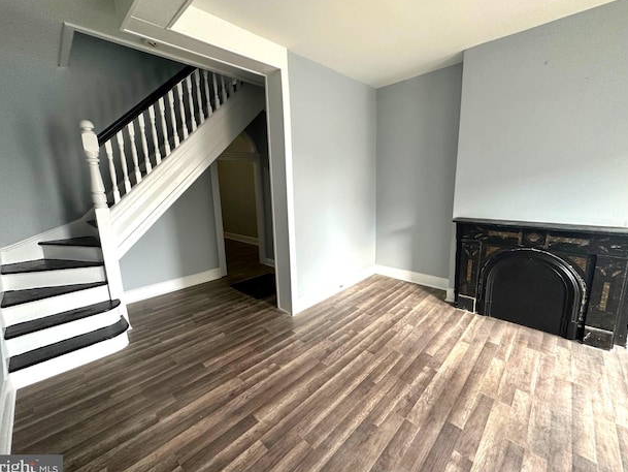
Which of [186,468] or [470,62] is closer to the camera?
[186,468]

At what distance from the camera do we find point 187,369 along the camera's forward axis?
2075 millimetres

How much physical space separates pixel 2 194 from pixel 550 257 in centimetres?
509

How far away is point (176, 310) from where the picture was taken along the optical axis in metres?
3.03

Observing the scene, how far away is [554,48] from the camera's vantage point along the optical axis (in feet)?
7.26

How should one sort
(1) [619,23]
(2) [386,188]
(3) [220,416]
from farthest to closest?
(2) [386,188], (1) [619,23], (3) [220,416]

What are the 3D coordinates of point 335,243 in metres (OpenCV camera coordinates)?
(0.28, 0.09, 3.40)

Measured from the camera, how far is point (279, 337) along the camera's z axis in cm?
249

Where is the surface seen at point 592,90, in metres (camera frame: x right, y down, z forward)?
(2.26, -1.18, 2.12)

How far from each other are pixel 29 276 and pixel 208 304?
5.25ft

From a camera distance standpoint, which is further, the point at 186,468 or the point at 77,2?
the point at 77,2

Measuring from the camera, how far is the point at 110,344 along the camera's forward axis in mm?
2271

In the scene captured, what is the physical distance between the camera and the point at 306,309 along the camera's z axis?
303cm

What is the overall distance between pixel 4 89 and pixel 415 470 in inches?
170

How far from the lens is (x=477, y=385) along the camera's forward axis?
185 centimetres

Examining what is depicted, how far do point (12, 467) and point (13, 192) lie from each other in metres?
2.44

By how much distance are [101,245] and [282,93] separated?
2180 millimetres

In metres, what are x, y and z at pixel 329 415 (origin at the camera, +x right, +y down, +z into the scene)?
(0.10, 1.12, 1.64)

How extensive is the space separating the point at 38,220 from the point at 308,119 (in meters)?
3.00

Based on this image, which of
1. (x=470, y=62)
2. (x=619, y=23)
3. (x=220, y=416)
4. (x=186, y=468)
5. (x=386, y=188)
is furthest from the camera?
(x=386, y=188)

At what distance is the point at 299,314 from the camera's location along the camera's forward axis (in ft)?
9.60

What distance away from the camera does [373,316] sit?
2830 mm
